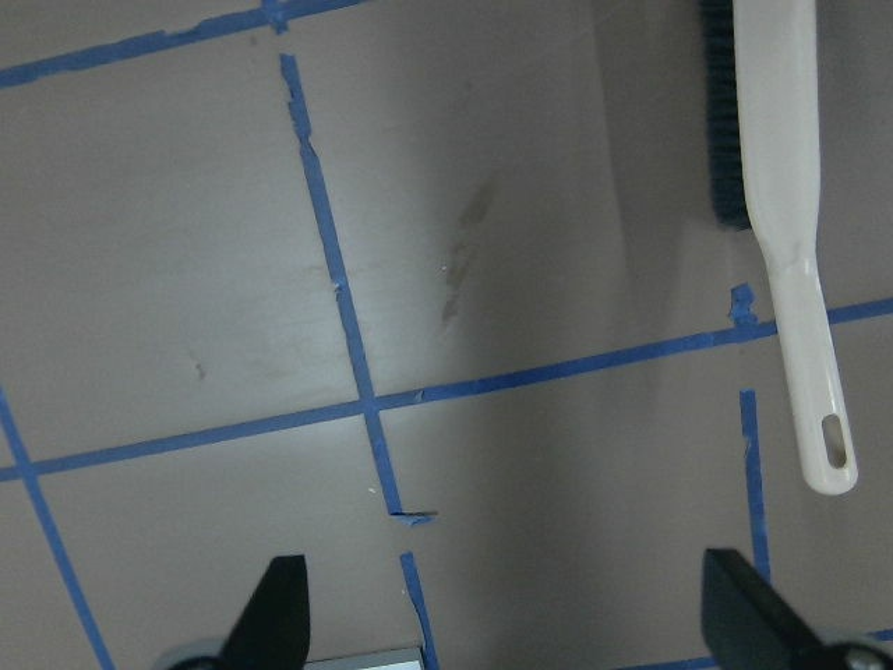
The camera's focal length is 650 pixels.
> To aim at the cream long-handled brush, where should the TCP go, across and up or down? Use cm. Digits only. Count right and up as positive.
+13.5, +17.1
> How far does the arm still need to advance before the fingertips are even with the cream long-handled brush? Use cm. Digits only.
17.0
